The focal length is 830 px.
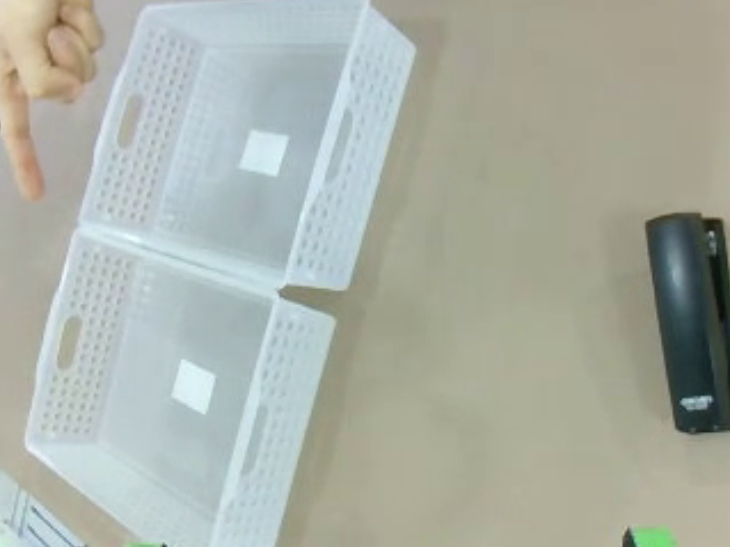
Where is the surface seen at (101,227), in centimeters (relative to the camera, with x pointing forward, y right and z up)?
(71.2, -23.3, 4.2)

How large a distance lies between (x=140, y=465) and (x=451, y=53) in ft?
1.475

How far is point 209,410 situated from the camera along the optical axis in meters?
0.681

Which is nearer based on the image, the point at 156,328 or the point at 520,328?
the point at 520,328

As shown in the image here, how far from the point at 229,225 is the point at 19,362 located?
0.379m

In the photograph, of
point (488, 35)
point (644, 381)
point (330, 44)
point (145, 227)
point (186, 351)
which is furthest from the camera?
point (145, 227)

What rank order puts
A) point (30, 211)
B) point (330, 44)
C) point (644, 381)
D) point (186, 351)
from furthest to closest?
point (30, 211) → point (186, 351) → point (330, 44) → point (644, 381)

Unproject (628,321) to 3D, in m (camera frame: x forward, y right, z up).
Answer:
(0.470, 0.154, -0.027)

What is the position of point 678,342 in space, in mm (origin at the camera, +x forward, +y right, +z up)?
(405, 160, -34)

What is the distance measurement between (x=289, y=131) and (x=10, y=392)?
1.633ft

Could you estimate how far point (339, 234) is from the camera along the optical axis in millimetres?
589

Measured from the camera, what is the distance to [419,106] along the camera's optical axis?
23.70 inches

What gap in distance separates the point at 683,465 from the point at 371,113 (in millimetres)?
318

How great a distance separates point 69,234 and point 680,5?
67.4 cm

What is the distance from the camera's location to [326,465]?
0.595m

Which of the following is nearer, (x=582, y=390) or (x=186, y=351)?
(x=582, y=390)

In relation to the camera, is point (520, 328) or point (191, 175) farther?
point (191, 175)

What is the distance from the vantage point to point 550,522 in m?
0.476

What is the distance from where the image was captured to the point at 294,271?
0.557 metres

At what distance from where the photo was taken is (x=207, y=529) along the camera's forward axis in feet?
2.063

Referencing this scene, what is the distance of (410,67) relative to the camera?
614 millimetres

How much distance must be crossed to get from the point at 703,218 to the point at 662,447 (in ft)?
0.429

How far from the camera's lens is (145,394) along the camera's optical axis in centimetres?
74.3
